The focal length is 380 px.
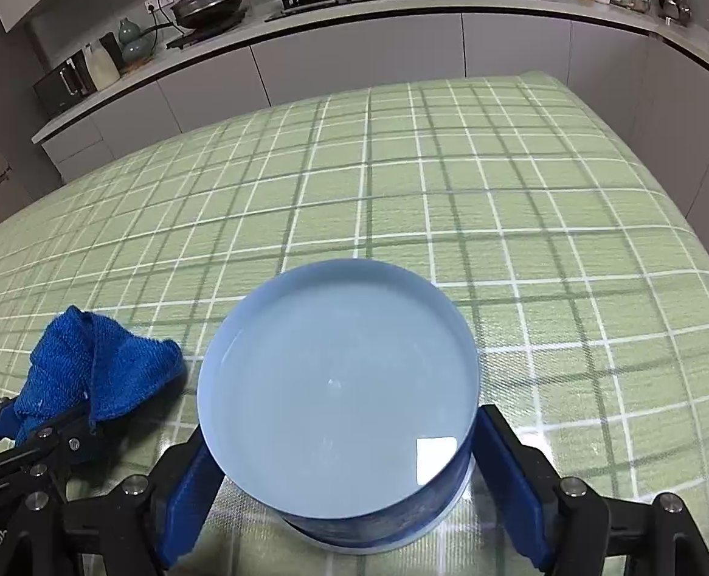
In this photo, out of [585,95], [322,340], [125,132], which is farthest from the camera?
[125,132]

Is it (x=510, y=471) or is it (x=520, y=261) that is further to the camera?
(x=520, y=261)

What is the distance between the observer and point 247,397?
0.285 feet

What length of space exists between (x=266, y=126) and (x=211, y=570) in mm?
322

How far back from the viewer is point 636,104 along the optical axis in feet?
3.784

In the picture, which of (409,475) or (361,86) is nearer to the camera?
(409,475)

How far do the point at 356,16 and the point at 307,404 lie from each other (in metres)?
1.406

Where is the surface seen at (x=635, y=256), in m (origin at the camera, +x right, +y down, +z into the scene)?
(0.143, -0.018, 0.151)

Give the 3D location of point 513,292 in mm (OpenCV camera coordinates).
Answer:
(69, 1, 153)

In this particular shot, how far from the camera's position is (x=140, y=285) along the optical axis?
20.4 centimetres

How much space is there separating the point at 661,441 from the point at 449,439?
101 millimetres

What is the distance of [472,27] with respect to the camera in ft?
3.472

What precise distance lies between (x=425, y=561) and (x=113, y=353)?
146mm

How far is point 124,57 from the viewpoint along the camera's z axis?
138.3 cm

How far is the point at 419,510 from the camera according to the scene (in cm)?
8.1

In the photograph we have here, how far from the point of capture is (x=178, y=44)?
1278 mm

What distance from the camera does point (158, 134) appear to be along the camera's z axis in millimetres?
1435

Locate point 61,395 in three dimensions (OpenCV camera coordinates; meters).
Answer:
(-0.122, 0.042, 0.115)

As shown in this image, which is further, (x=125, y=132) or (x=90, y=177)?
(x=125, y=132)

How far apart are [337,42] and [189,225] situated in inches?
49.08

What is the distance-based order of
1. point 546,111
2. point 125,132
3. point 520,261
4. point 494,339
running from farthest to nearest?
point 125,132 > point 546,111 > point 520,261 > point 494,339

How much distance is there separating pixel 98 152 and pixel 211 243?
6.126 feet

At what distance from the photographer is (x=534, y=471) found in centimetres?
7.4
